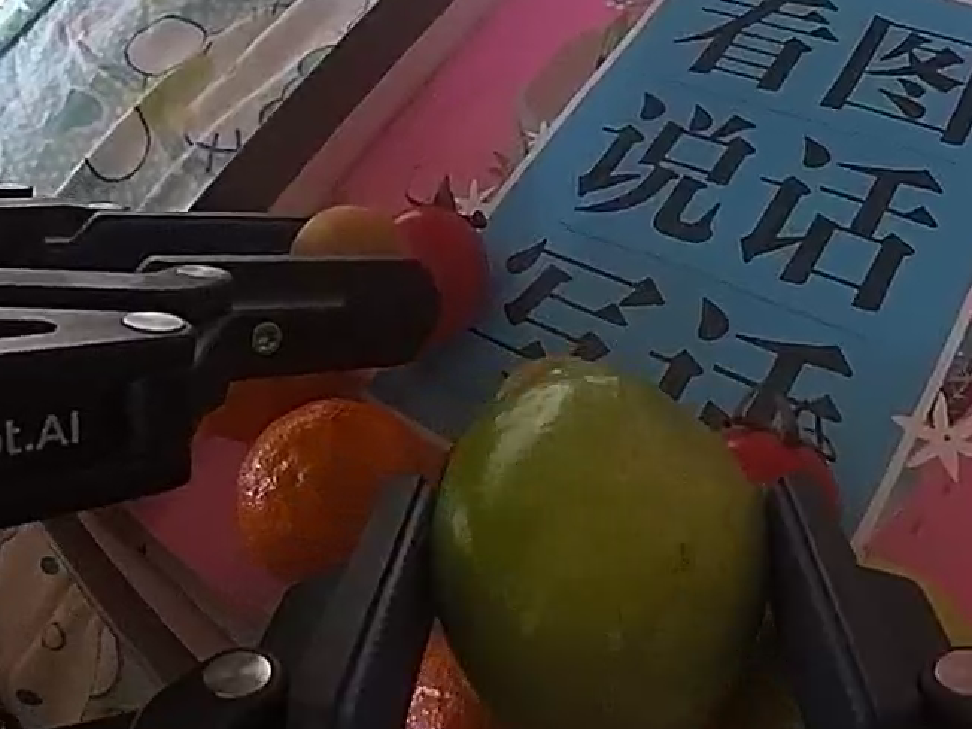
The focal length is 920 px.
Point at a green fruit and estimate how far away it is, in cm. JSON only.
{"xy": [597, 526], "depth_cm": 9.8}
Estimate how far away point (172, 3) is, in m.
0.327
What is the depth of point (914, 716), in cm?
7.2
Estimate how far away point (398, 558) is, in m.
0.100
